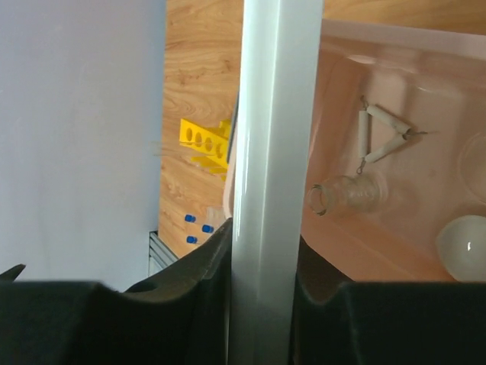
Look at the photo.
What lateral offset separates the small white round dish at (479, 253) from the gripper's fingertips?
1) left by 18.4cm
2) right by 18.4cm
2) right by 18.4cm
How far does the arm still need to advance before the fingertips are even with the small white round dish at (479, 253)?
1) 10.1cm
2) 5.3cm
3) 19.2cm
2) 5.3cm
